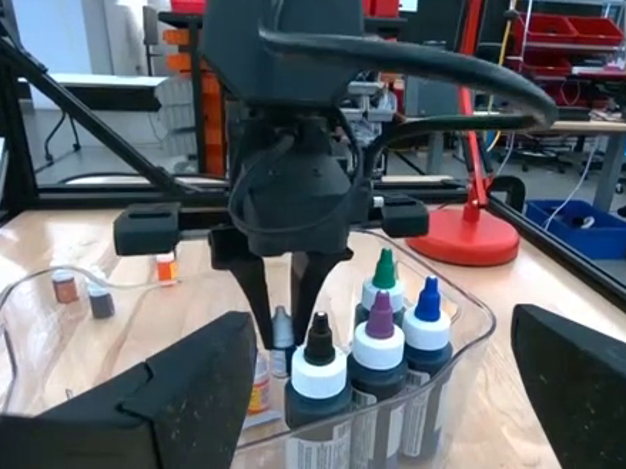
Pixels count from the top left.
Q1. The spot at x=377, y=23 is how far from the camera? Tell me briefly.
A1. Somewhere near 213.6 cm.

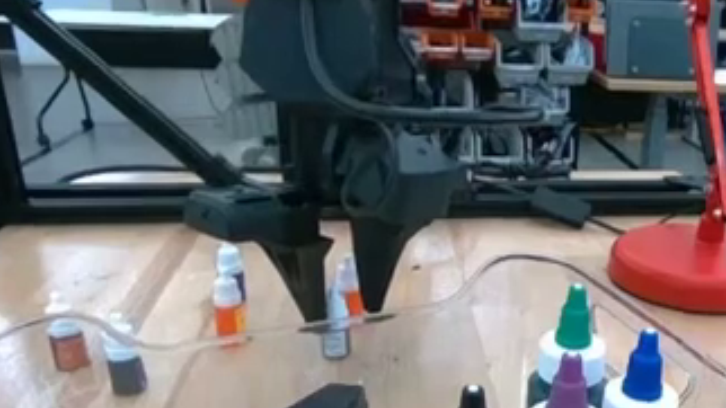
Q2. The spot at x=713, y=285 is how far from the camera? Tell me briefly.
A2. Somewhere near 51.4 cm.

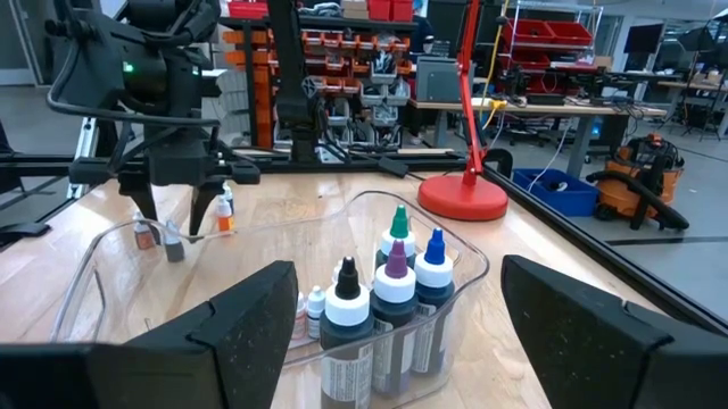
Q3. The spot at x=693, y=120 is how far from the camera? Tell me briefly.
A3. Somewhere near 501.3 cm.

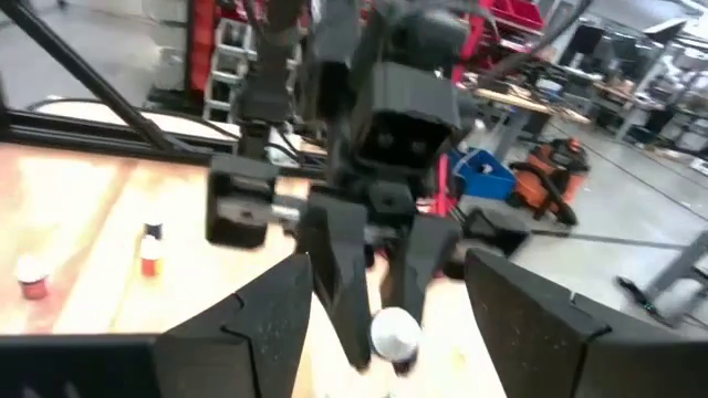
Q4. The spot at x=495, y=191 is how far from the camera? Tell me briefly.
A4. Somewhere near 276.2 cm.

